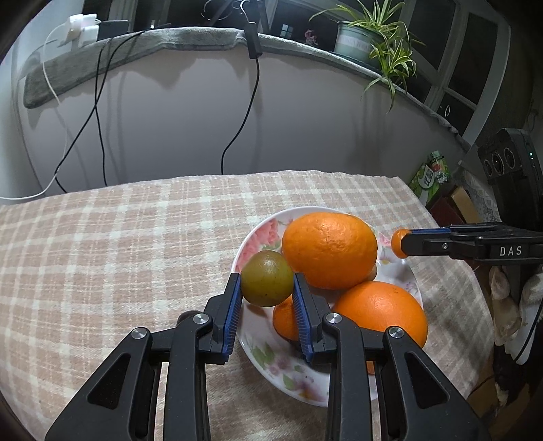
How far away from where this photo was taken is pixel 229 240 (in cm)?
19.8

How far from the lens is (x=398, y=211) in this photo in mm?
302

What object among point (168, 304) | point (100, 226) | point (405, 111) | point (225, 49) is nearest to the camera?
point (168, 304)

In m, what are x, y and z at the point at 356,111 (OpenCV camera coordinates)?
(0.206, -0.264, 0.401)

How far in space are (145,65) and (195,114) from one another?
0.445ft

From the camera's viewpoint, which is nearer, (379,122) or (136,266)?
(136,266)

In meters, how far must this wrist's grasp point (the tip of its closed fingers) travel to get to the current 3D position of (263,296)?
0.023

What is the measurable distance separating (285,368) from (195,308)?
81 mm

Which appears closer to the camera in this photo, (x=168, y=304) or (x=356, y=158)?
(x=168, y=304)

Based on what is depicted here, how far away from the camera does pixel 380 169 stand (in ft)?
1.905

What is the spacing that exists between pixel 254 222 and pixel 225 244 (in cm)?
4.2

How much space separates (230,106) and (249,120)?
48mm

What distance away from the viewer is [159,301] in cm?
14.2

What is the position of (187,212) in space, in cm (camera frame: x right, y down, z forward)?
(-8.4, -1.4, 20.8)

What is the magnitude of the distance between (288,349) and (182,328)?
0.278 feet

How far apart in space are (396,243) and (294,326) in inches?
4.33

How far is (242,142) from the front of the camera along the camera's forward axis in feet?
1.304

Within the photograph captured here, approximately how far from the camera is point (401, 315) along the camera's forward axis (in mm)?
99

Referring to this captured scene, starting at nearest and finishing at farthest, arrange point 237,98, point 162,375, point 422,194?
point 162,375 → point 237,98 → point 422,194

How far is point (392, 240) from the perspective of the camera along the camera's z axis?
0.528 ft

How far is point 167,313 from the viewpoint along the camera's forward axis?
0.451 ft

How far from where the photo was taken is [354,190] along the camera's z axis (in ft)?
1.003

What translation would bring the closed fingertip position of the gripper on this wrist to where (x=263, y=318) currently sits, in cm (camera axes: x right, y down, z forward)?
(-0.3, 2.9, 0.3)

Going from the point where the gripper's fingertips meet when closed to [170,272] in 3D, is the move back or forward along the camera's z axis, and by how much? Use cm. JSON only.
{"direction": "forward", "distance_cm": 3.0}

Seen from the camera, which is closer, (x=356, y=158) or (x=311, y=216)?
(x=311, y=216)

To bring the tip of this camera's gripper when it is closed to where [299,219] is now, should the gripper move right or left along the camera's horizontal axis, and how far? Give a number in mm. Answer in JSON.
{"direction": "right", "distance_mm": 24}

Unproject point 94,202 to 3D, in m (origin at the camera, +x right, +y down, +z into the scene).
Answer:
(-0.204, -0.028, 0.182)
